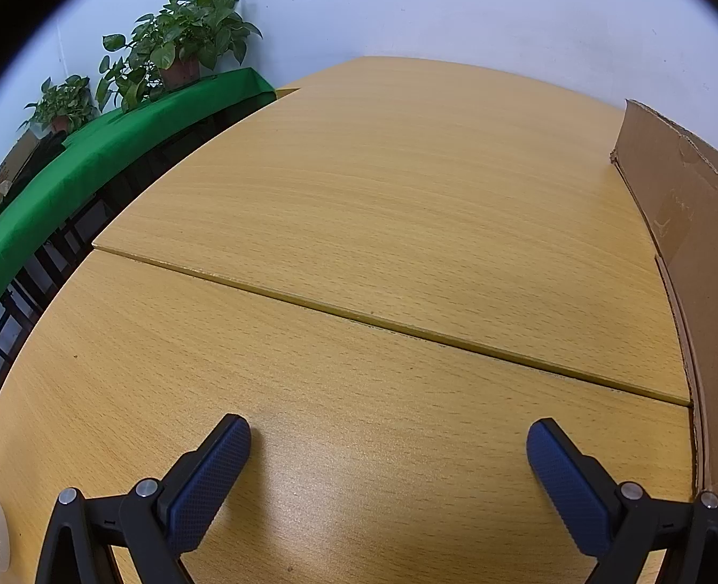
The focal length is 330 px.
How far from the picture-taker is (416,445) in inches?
4.47

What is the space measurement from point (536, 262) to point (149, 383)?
221 mm

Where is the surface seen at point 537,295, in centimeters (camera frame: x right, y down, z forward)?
(9.4, 0.0, 15.6)

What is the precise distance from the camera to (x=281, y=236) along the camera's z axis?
0.200 metres

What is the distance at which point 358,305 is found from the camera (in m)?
0.160

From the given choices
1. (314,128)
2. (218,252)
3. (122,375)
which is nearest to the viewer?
(122,375)

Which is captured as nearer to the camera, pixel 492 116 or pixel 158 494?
pixel 158 494

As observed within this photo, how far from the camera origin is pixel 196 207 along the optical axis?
23.5 centimetres

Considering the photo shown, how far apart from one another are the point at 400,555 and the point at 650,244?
0.268 m

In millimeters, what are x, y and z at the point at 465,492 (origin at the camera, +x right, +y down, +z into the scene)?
(37, 72, 98)

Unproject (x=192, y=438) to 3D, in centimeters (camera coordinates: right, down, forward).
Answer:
(-7.3, 6.0, 11.7)

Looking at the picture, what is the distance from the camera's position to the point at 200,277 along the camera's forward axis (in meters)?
0.183

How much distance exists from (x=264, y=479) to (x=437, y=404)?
0.247 ft

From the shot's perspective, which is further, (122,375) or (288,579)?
(122,375)

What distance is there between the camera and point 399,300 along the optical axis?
0.524 ft

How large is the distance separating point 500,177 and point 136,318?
276 millimetres

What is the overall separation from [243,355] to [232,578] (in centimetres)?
9.9

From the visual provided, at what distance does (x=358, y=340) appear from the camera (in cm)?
14.7

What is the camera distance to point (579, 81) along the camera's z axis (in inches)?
21.97

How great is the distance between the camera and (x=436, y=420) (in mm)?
119

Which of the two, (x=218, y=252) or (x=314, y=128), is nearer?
(x=218, y=252)

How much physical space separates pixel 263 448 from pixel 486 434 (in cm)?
8.8

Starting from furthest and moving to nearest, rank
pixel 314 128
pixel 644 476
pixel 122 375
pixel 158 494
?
pixel 314 128 > pixel 122 375 > pixel 644 476 > pixel 158 494
